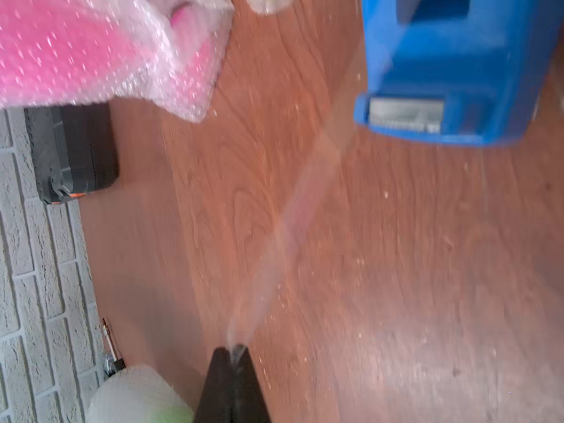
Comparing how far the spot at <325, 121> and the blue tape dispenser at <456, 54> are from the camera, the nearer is the blue tape dispenser at <456, 54>.
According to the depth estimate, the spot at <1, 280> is 62.4 centimeters from the camera.
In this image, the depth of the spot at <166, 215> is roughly 35.9 centimeters.
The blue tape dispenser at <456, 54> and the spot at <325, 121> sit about 8.0 centimeters from each other.
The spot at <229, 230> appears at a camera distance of 27.5 centimeters.
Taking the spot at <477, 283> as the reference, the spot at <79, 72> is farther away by 3.7 centimeters.
